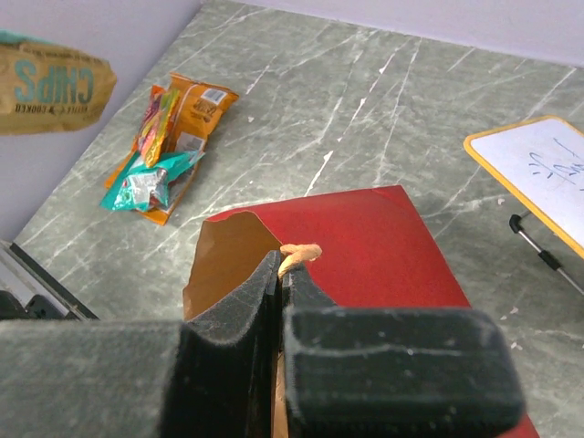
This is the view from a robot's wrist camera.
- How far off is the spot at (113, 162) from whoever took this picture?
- Maybe 72 cm.
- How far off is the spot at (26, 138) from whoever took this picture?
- Maybe 69 cm.
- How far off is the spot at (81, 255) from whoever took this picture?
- Maybe 65 cm.
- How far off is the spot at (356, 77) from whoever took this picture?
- Maybe 64 cm.
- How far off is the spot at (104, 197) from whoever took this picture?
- Maybe 63 cm.
